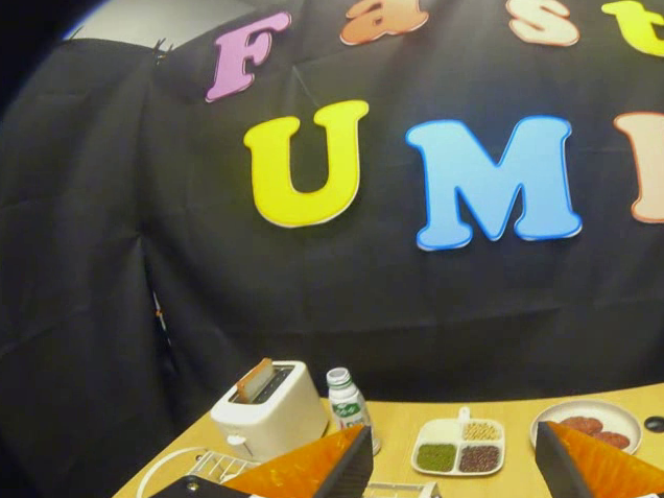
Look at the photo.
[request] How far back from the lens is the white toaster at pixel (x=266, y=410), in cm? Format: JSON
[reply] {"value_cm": 46.3}
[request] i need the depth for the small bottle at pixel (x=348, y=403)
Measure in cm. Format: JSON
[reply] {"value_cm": 47.6}
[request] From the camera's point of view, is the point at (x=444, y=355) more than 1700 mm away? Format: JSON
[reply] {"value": false}
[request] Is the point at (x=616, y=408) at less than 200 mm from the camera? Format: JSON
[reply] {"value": false}
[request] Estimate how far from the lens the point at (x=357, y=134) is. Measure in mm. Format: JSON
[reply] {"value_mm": 708}
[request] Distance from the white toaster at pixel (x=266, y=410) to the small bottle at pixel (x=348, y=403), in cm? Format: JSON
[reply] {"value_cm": 12.9}
